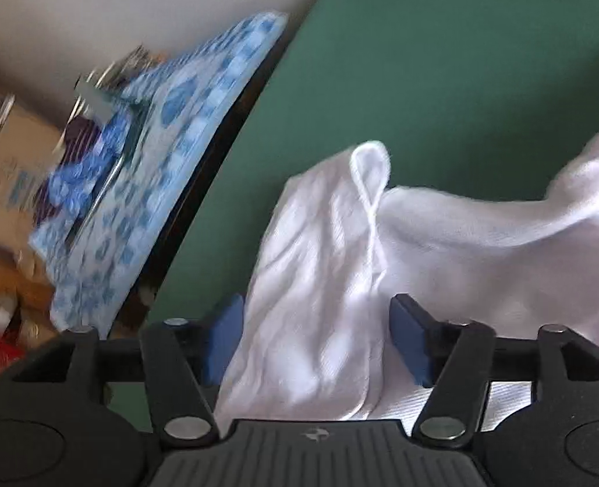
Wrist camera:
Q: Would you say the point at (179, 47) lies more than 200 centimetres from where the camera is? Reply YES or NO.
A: NO
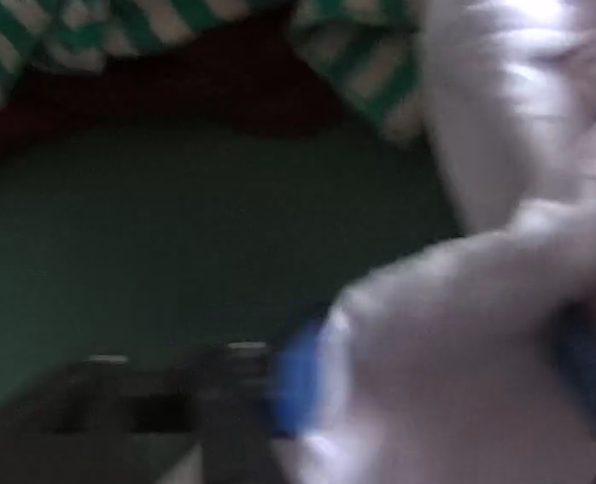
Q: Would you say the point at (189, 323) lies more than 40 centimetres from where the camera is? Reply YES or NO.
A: NO
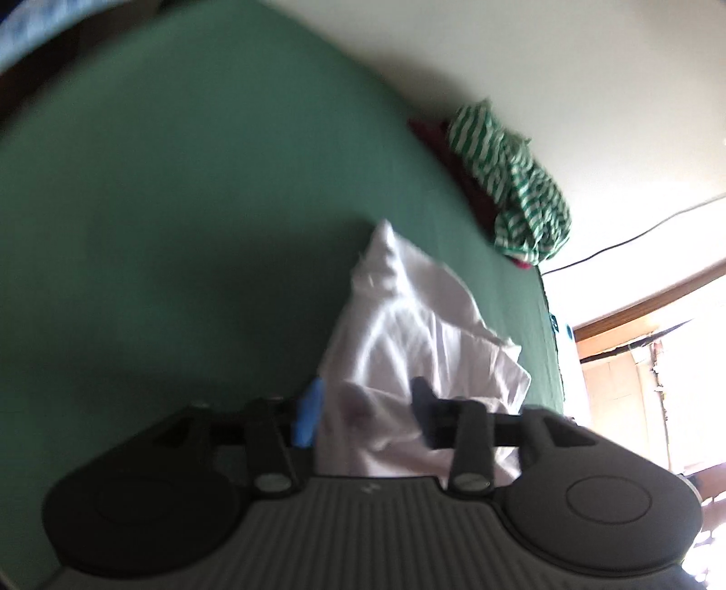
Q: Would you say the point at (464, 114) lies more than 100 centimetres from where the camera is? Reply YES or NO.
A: NO
